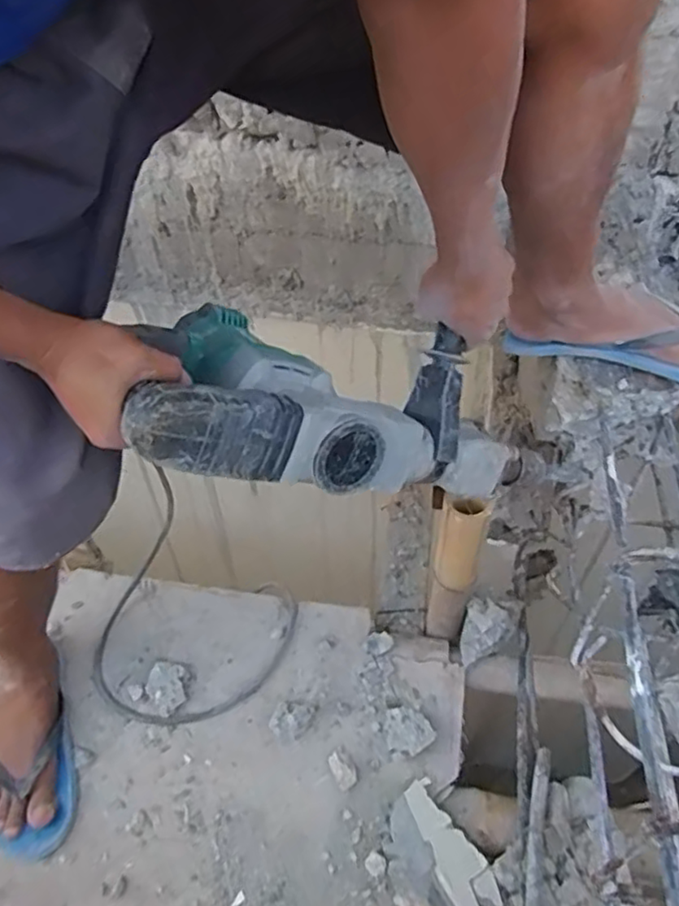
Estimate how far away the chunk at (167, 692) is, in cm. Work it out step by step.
Edges: (165, 659), (165, 718)
True size ≈ 7.6 cm
Size in pixels = 718 - 659 = 59 px
Focal length ≈ 640 px
Depth = focal length * true size / size in pixels = 640 * 7.6 / 59 = 82.4 cm
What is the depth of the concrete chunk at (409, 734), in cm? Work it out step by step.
Edges: (383, 732), (436, 732)
True size ≈ 6.5 cm
Size in pixels = 436 - 383 = 53 px
Depth = focal length * true size / size in pixels = 640 * 6.5 / 53 = 78.5 cm
